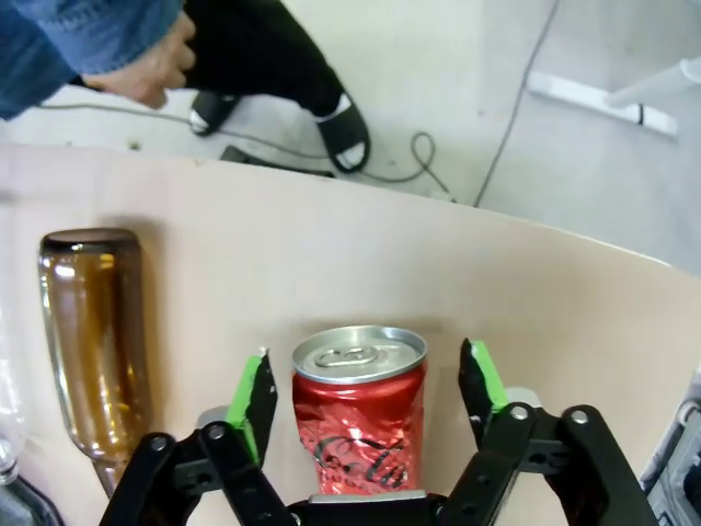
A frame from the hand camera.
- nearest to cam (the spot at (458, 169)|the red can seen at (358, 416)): red can seen at (358, 416)
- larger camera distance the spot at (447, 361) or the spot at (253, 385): spot at (447, 361)
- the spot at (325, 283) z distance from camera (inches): 6.8
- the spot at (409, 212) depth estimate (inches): 6.2
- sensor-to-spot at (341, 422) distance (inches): 5.4
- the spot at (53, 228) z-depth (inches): 8.1
